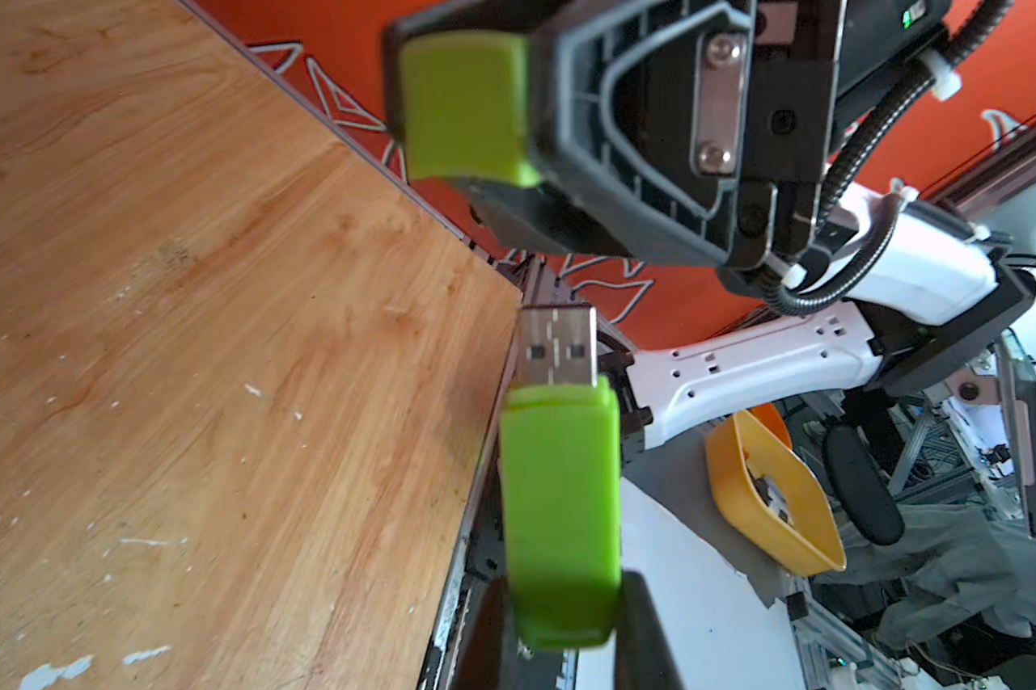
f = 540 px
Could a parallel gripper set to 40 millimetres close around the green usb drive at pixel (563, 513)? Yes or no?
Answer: Yes.
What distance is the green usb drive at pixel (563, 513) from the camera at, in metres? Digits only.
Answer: 0.088
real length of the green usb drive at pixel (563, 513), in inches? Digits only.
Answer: 2.1
